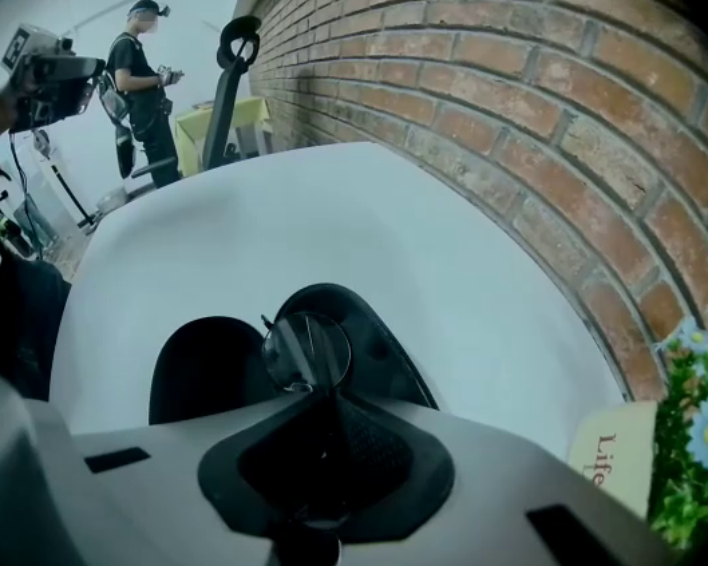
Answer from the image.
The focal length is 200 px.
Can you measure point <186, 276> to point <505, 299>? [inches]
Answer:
13.0
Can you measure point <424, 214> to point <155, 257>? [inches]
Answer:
13.4
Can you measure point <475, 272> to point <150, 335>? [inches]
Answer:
12.9
